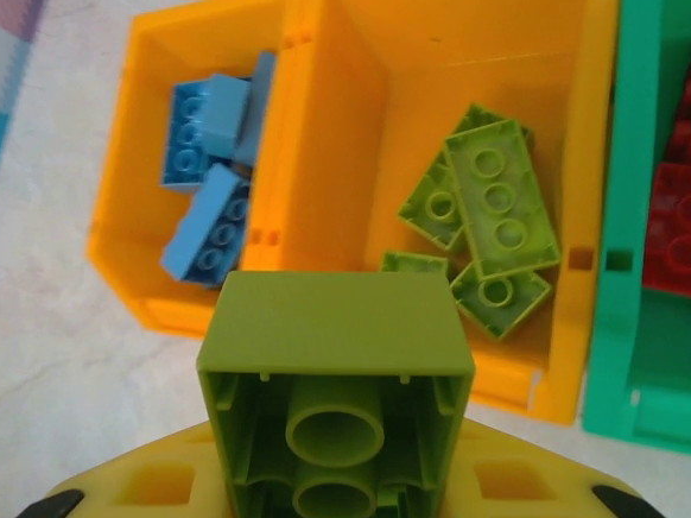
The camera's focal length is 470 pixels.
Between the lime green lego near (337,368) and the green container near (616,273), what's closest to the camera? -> The lime green lego.
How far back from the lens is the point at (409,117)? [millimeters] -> 254 mm.
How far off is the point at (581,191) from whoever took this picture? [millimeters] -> 144 mm.
